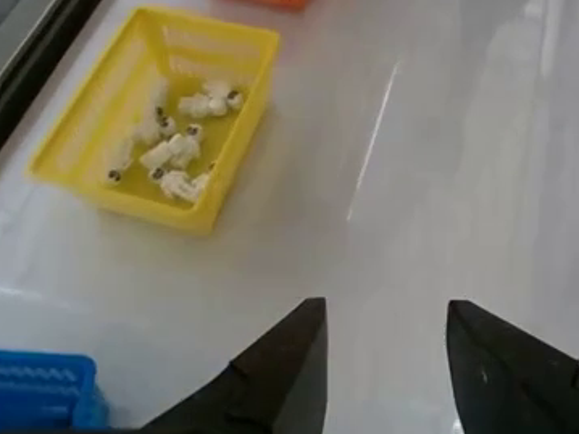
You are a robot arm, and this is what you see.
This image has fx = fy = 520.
Q: Depth estimate for point [378, 4], please.
A: 18 inches.
Q: Is point [28, 237] nearer to the camera than point [137, 408], or the other way round?
A: Point [137, 408].
Q: Can you tell how far point [357, 7] is from the camera?
A: 18 inches.
Q: please estimate depth for point [524, 231]
A: 13 inches.
